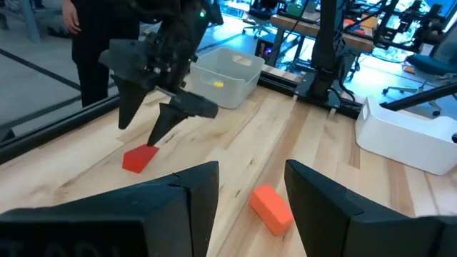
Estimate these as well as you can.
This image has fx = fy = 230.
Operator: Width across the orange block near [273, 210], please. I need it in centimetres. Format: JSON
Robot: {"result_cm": 3.8}
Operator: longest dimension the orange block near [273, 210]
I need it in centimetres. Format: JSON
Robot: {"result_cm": 6.5}
